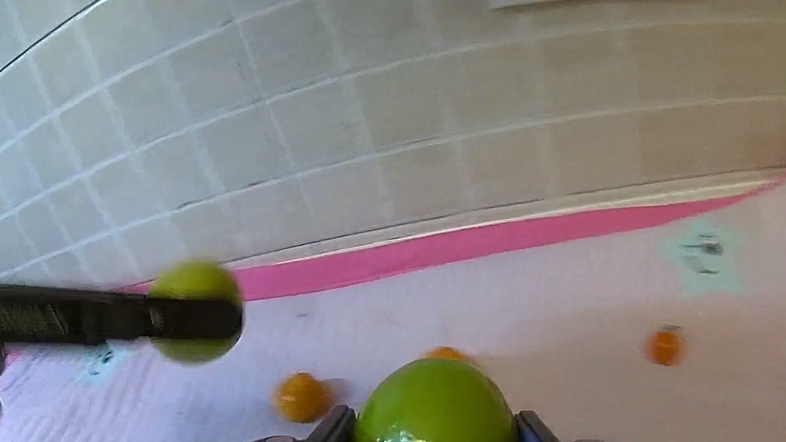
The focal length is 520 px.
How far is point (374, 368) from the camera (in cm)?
37.5
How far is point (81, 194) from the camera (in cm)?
43.6
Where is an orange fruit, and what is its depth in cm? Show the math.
Pixel: (302, 399)
Endpoints: (287, 419), (317, 378)
Span in the image = sqrt((317 - 287)^2 + (419 - 378)^2) = 51 px
Real span: about 3.6 cm
Depth = focal length * real span / span in the image = 520 * 3.6 / 51 = 36.7 cm
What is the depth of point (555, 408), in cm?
31.4
